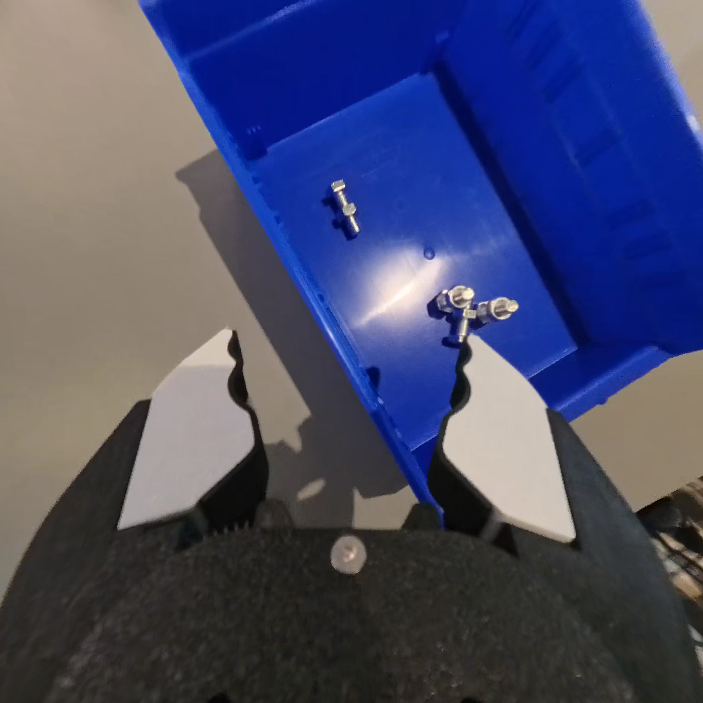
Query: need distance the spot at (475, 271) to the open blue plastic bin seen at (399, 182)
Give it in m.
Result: ~0.095 meters
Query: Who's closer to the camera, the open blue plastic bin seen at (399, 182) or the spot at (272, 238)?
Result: the spot at (272, 238)
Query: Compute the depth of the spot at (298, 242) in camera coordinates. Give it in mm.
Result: ~231 millimeters
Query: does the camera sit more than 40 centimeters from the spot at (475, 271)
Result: no
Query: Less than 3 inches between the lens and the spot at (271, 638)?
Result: yes
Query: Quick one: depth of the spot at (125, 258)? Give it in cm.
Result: ~22.0 centimeters
